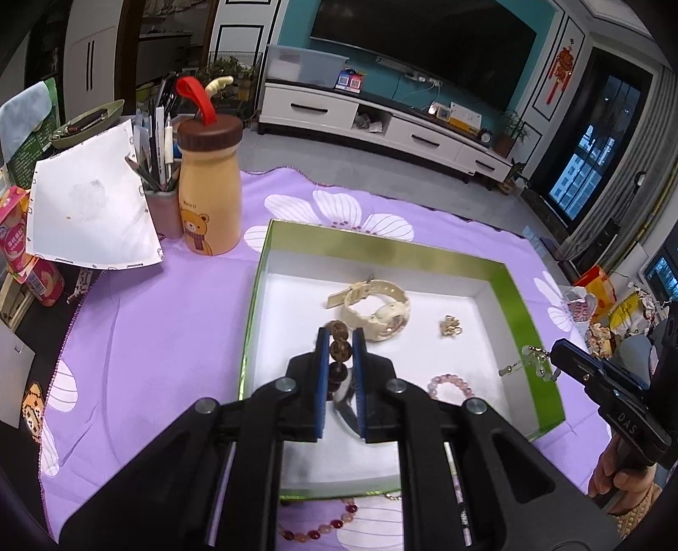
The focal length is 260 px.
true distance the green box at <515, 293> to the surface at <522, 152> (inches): 102.7
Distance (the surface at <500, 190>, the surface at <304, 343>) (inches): 103.5
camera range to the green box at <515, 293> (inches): 9.9
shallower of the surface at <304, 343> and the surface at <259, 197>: surface at <304, 343>
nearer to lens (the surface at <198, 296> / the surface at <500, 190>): surface at <198, 296>
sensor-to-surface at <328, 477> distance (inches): 5.9
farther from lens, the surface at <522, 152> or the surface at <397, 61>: surface at <522, 152>
